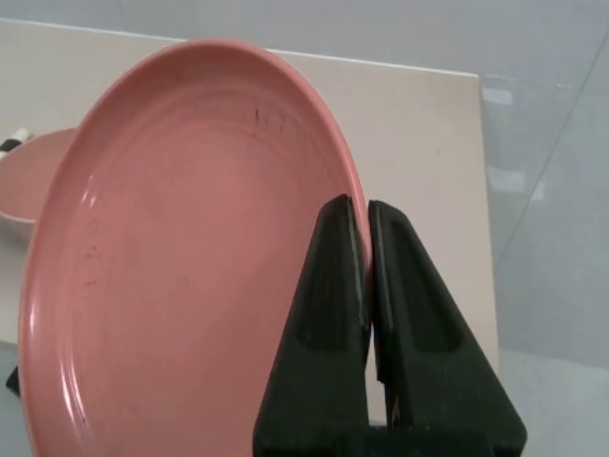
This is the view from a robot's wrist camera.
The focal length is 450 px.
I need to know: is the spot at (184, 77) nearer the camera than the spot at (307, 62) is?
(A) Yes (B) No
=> A
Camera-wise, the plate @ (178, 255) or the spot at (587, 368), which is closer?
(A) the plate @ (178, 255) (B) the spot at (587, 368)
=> A
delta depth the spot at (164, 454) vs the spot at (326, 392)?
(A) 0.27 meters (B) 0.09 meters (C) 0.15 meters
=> B
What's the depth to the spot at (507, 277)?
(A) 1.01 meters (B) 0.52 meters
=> A
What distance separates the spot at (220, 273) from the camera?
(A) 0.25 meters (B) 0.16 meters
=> B
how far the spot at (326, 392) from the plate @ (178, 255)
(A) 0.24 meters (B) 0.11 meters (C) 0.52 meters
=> B
